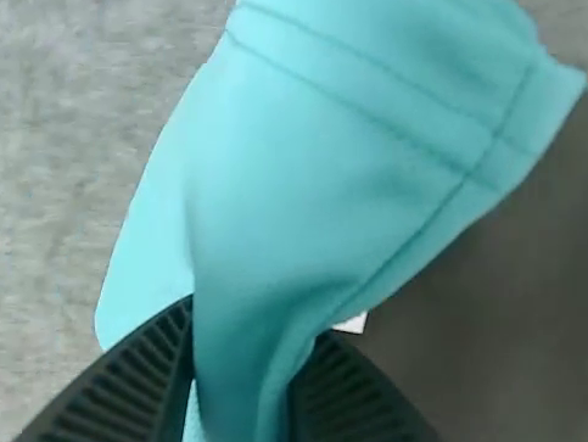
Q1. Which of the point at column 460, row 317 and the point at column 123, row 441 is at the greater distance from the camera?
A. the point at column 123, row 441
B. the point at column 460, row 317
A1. B

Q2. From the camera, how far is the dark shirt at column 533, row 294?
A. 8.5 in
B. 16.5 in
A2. A

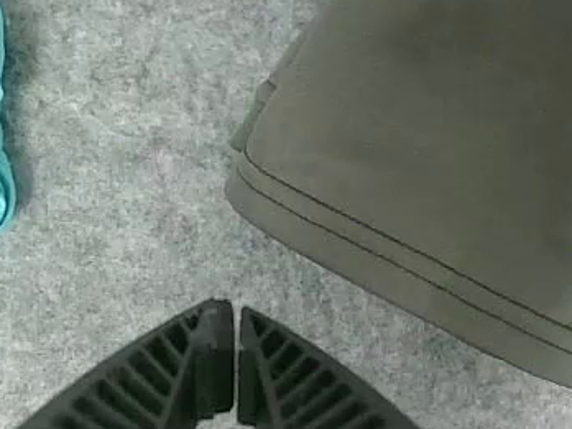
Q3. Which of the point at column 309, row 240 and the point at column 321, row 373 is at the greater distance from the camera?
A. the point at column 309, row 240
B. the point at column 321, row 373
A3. A

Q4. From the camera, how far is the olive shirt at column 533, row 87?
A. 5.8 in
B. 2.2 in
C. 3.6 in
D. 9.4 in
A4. D

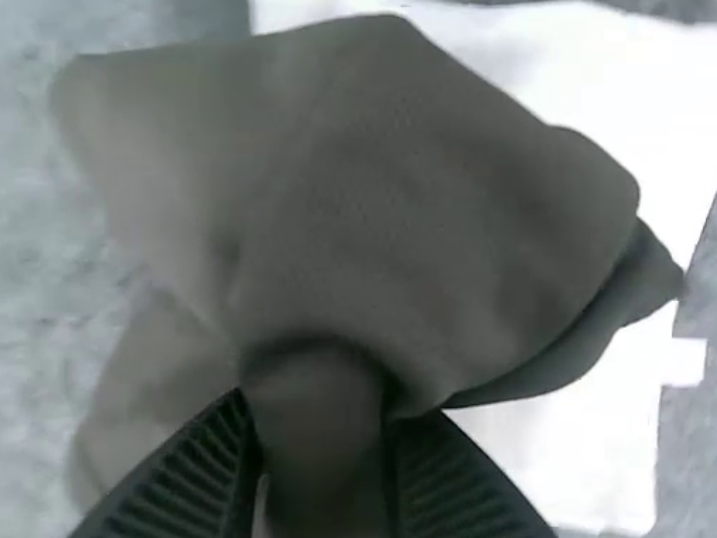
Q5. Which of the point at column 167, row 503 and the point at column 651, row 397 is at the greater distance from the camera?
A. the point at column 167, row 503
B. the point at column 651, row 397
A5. B

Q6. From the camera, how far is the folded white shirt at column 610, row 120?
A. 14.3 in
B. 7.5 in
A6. B

